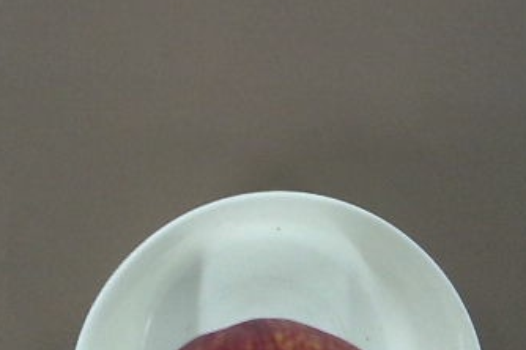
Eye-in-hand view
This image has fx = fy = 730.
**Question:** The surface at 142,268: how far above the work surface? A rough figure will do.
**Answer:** 28 mm

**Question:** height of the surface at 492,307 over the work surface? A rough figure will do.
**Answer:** 0 mm

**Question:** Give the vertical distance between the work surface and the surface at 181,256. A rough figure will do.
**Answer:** 21 mm

